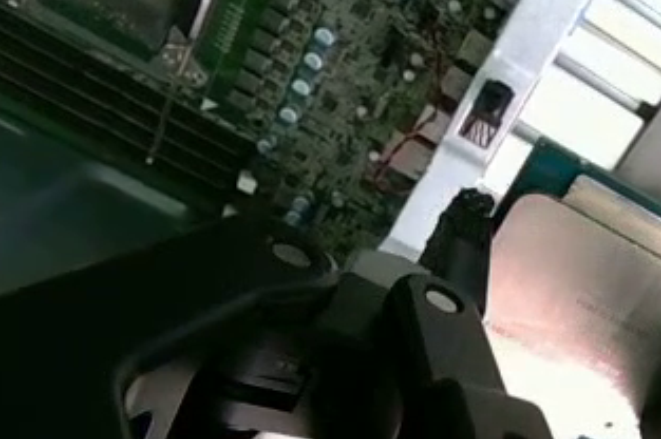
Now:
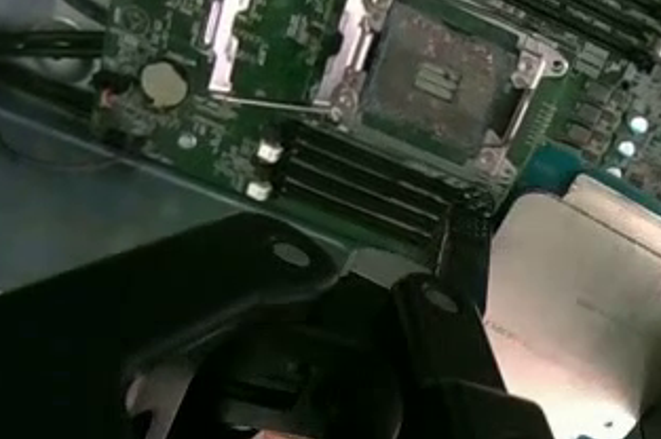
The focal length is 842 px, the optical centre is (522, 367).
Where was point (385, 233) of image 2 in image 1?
[68, 124]
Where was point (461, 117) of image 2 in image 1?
[142, 8]
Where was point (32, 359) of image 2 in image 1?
on the gripper
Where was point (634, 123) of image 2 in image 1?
[318, 34]
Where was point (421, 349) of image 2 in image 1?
on the gripper
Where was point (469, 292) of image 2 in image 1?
on the gripper
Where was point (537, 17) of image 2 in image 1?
out of view
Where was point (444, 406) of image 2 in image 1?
on the gripper
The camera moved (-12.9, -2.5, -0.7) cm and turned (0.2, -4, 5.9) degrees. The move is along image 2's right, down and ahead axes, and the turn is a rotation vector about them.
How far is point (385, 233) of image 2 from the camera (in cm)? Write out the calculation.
Same point in image 1: (68, 124)
Lens distortion: small
Corrected for the turn = (68, 124) rotated by (-0.2, 4, -5.9) degrees = (120, 179)
Parallax in x = 120 - 385 = -265 px
Pixels from centre = 120 - 522 = -402 px
Depth = (focal length * move right - pixels from centre * move ahead) / parallax = (842 * (-12.9) - (-402) * (-0.7)) / (-265) = (-10861.8 - 281.4) / (-265) = -11143.2 / (-265) = 42.0 cm
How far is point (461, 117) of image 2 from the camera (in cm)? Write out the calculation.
Same point in image 1: (142, 8)
Lens distortion: small
Corrected for the turn = (142, 8) rotated by (-0.2, 4, -5.9) degrees = (178, 59)
Parallax in x = 178 - 461 = -283 px
Pixels from centre = 178 - 522 = -344 px
Depth = (focal length * move right - pixels from centre * move ahead) / parallax = (842 * (-12.9) - (-344) * (-0.7)) / (-283) = (-10861.8 - 240.8) / (-283) = -11102.6 / (-283) = 39.2 cm
